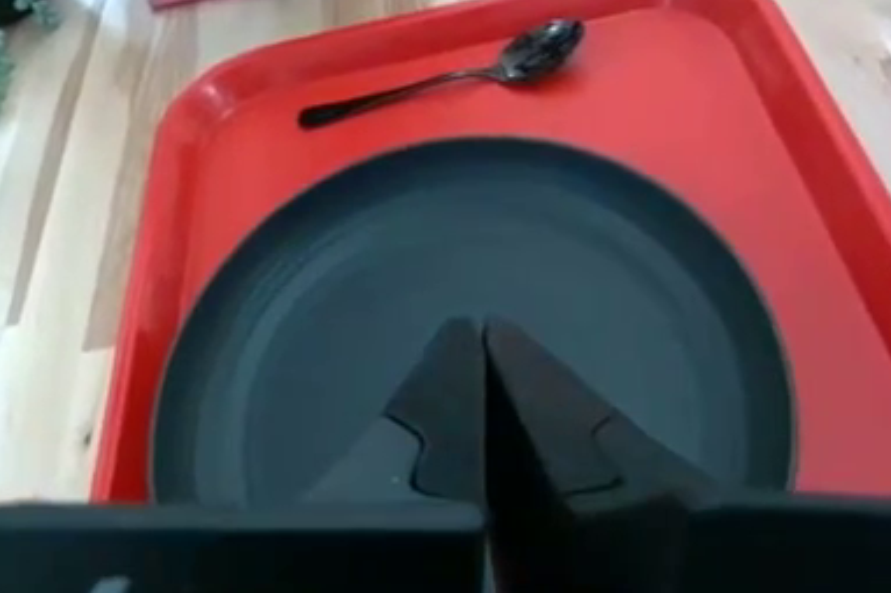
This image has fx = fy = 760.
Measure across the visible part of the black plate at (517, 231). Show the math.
Physical span ~ 24.3 cm
Edge pixels: (184, 326), (763, 308)
Apparent span = sqrt((763 - 184)**2 + (326 - 308)**2) = 579 px
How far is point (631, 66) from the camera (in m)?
0.422
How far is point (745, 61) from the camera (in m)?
0.405
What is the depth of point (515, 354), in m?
0.092
